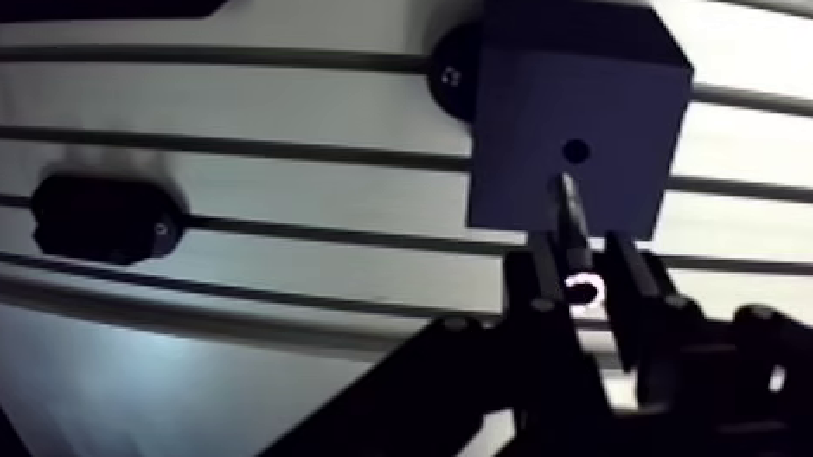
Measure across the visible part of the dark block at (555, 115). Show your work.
Actual size ~ 7.2 cm
Edges: (477, 108), (679, 126)
Apparent size = sqrt((679 - 477)**2 + (126 - 108)**2) = 203 px
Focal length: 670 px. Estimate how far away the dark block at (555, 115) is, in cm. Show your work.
Distance from the camera = focal length * actual size / apparent size = 670 * 7.2 / 203 = 23.8 cm
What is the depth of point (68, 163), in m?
0.33
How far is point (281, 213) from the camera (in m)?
0.34
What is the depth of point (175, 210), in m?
0.34
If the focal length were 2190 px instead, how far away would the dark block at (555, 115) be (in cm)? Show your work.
Distance from the camera = focal length * actual size / apparent size = 2190 * 7.2 / 203 = 77.7 cm
